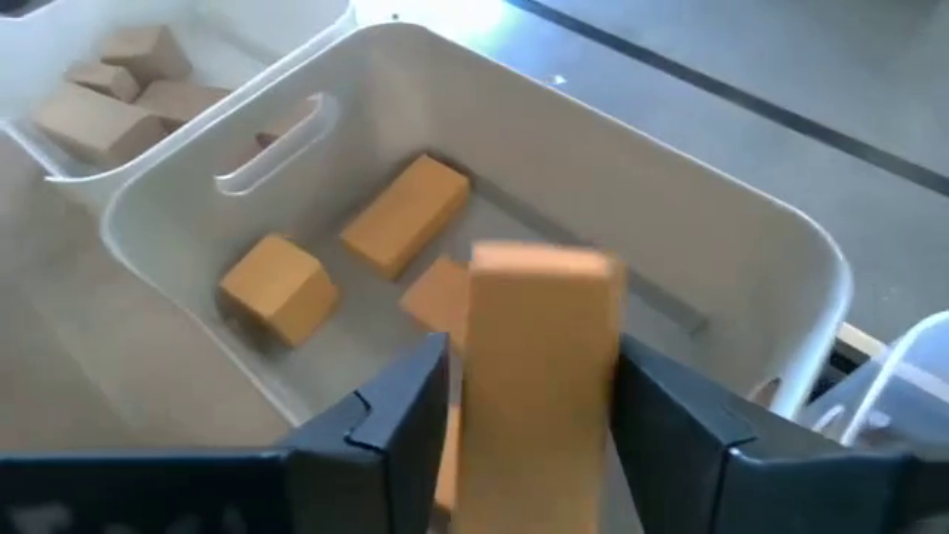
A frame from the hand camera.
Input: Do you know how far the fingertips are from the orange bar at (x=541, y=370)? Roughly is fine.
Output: 0.02 m
